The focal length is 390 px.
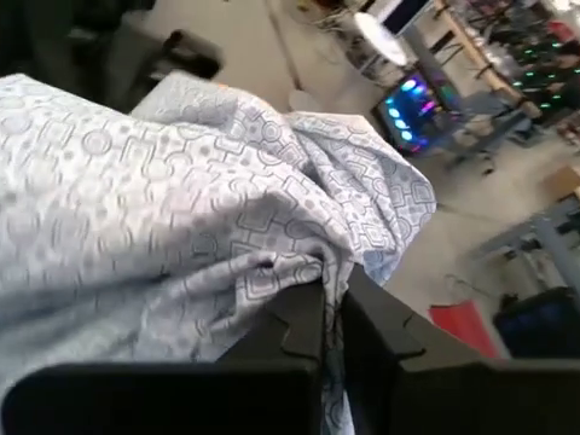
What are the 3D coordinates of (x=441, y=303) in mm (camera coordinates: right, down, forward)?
(903, 515, 2324)

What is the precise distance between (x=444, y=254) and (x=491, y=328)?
0.54 metres

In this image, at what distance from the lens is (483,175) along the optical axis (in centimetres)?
379.3

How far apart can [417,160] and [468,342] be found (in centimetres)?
152.8

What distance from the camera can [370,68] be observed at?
343.8cm

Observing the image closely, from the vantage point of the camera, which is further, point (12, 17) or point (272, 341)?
point (12, 17)

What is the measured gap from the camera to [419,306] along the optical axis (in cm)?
219.7

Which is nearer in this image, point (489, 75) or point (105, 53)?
point (105, 53)

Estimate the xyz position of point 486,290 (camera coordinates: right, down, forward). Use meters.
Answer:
(1.357, 0.506, 2.695)

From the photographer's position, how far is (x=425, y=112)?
2.96m

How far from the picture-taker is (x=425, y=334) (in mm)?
67

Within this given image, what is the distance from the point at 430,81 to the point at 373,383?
3.33 meters

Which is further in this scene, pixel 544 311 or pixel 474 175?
pixel 474 175

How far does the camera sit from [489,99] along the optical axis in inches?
121.89

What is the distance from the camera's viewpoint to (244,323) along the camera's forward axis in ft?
0.29

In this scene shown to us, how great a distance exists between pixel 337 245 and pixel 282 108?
7.899 ft

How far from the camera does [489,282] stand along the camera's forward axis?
9.178ft
